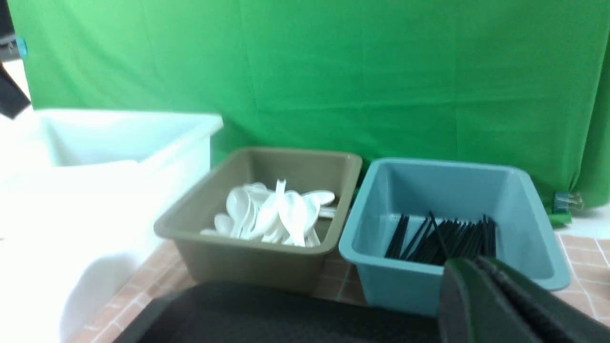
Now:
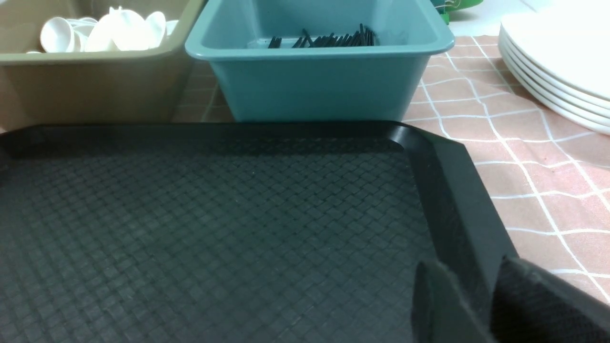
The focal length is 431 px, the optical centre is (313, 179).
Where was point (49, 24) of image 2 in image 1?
[233, 193]
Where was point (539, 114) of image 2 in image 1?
out of view
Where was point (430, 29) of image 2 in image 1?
[546, 256]
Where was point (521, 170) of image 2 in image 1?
out of view
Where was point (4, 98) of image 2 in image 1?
[202, 260]
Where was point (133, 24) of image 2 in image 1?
[295, 205]
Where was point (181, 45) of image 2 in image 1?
[336, 245]
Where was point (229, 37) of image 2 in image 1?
[369, 225]
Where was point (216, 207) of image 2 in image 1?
out of view
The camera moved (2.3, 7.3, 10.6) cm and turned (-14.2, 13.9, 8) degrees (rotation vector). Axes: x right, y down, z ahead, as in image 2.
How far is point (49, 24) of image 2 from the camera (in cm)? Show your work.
Same point in image 1: (233, 193)
Lens distortion: small
Corrected for the turn = (233, 193) rotated by (14.2, -13.9, -8) degrees = (109, 101)
Shift in y = 101 - 24 = 77 px
Pixels from centre = 101 - 179 = -78 px
Depth = (focal length * move down - pixels from centre * move ahead) / shift = (431 * 7.3 - (-78) * 10.6) / 77 = (3146.3 - (-826.8)) / 77 = 3973.1 / 77 = 51.6 cm
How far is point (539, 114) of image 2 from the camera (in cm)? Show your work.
Same point in image 1: out of view, so can't triangulate
Estimated depth: about 43.9 cm
